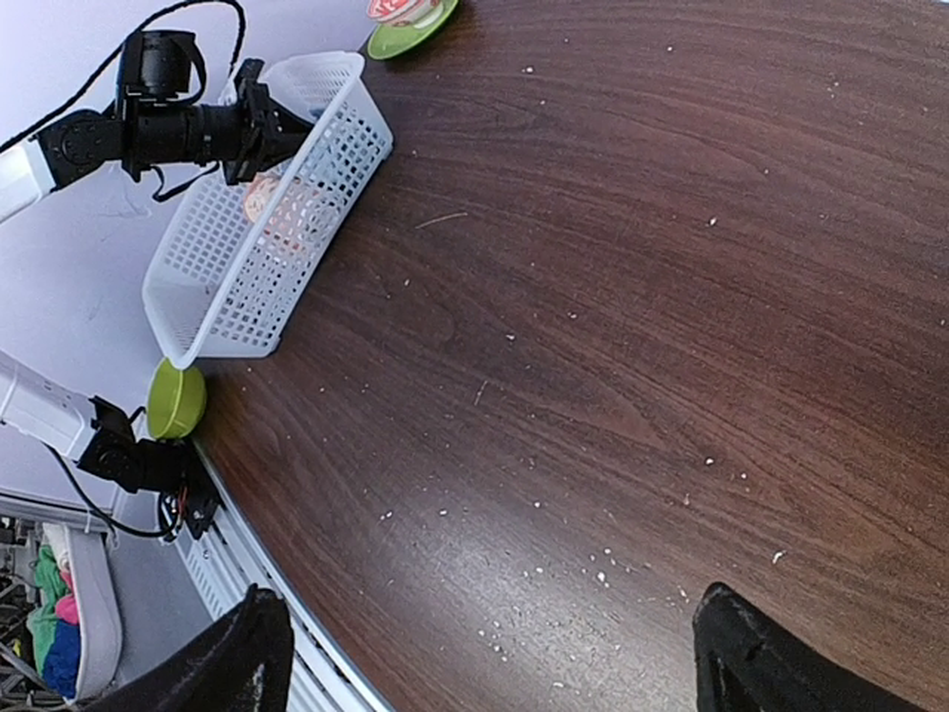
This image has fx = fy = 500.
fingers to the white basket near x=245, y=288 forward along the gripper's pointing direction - 350 millimeters
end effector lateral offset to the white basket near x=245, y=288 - 220 millimeters to the left
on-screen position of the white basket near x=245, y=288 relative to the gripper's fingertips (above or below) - above
